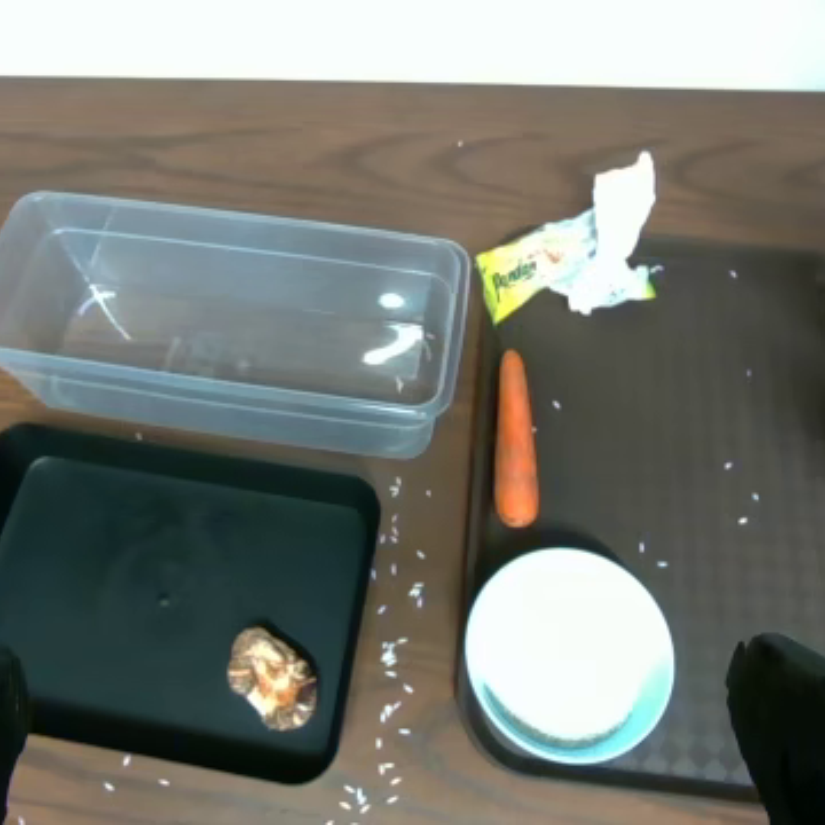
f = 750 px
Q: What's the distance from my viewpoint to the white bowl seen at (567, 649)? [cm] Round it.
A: Approximately 46 cm
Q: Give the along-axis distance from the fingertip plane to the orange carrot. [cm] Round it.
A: Approximately 37 cm
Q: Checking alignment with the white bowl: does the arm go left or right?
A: Right
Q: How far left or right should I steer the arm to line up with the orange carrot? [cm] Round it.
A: Right 9 cm
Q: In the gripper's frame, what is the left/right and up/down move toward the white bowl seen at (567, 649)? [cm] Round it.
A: Right 11 cm; down 26 cm
